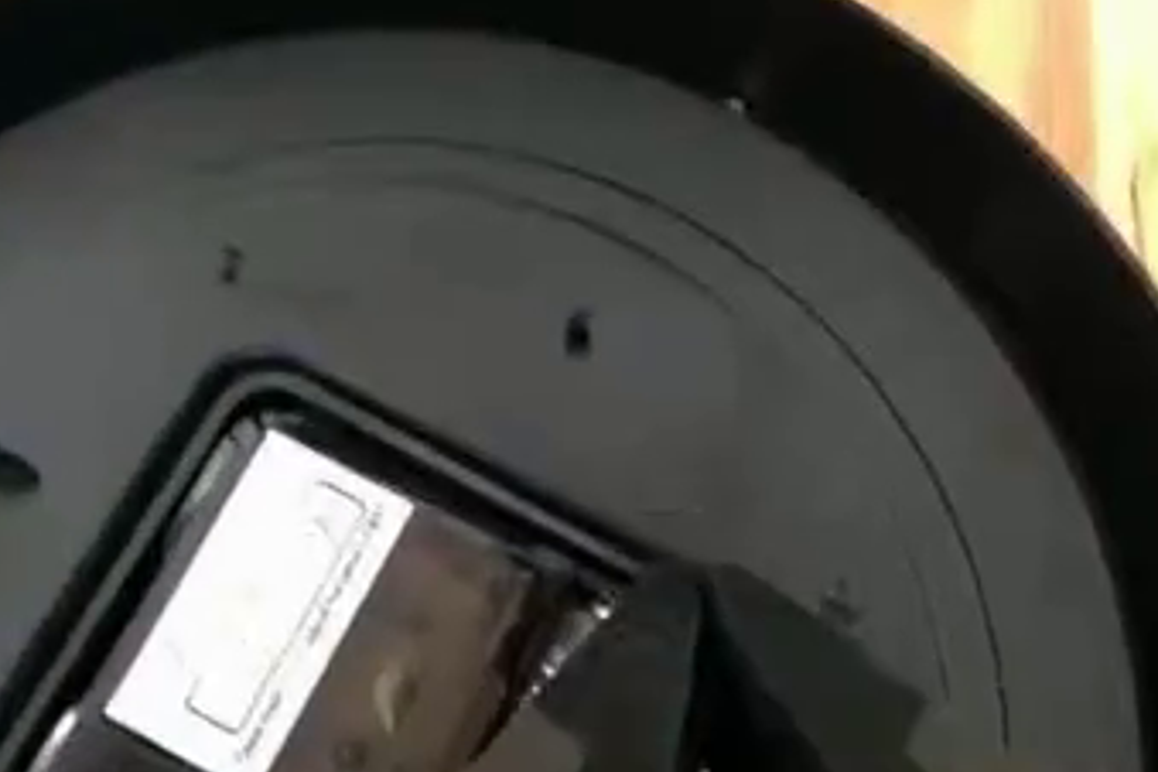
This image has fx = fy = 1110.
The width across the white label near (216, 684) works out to two centimetres.
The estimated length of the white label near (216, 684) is four centimetres.
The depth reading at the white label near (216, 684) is thirteen centimetres.
